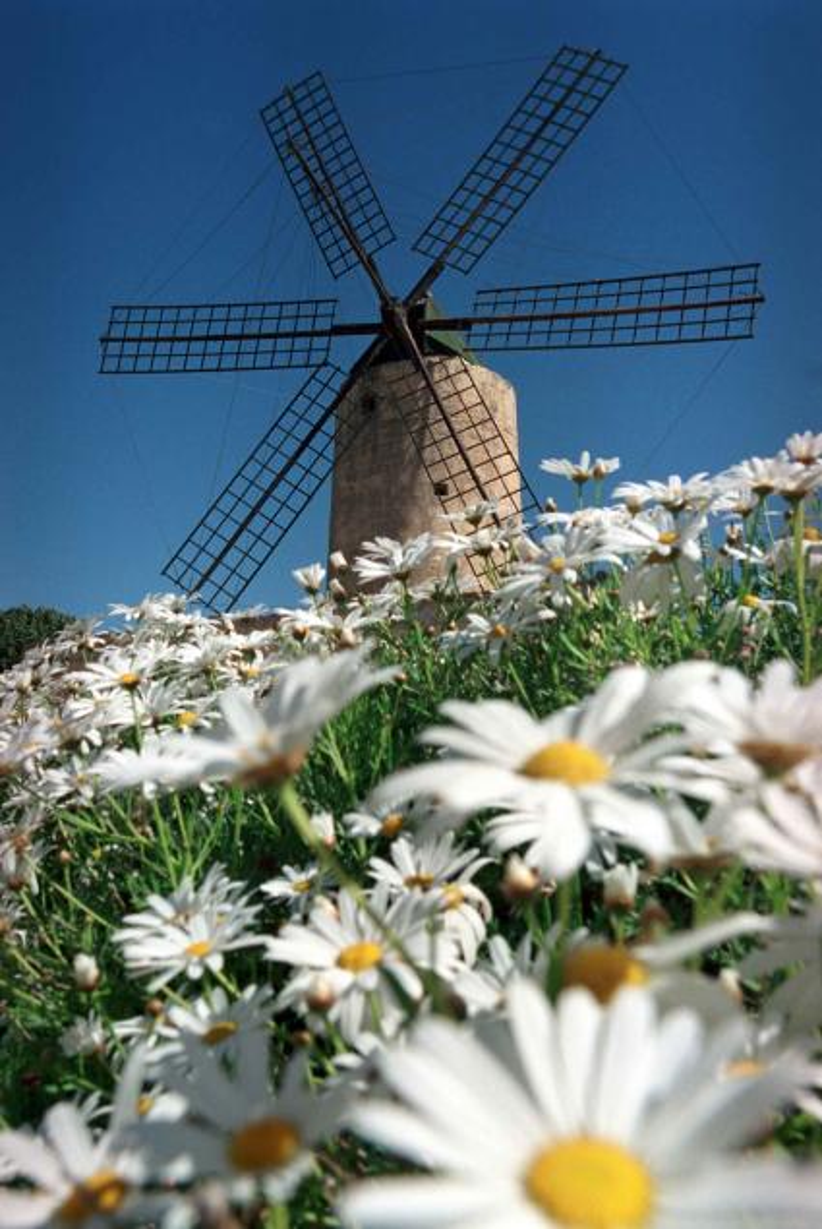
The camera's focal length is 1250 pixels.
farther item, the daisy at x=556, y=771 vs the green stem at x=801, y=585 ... The green stem
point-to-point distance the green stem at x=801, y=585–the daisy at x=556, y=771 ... 0.18 m
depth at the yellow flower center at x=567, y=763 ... 0.23 m
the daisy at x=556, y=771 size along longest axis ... 0.06 m
